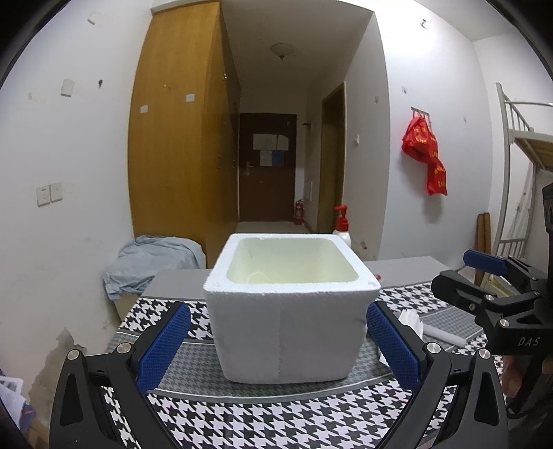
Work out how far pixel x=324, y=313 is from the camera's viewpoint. about 0.20 m
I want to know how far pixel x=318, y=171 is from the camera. about 2.91 m
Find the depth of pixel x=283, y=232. about 3.40 m
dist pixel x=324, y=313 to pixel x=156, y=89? about 1.66 m
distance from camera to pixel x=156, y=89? about 1.03 m
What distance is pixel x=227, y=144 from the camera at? about 2.32 m
